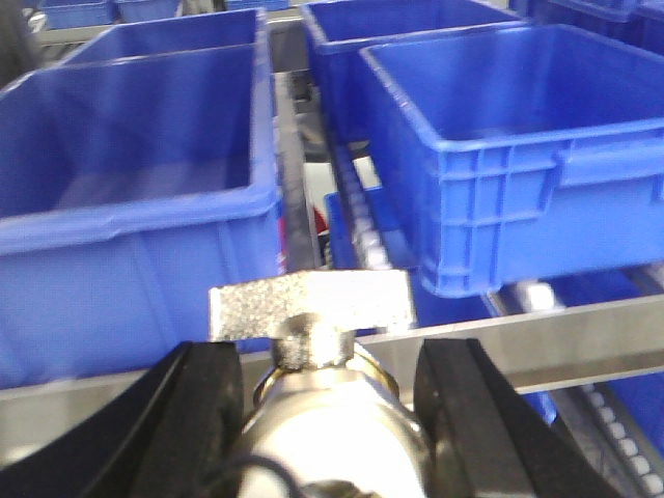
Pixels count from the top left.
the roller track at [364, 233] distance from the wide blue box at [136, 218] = 32.9 cm
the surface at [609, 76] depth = 68.9 cm
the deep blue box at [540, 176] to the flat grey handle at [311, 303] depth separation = 33.9 cm
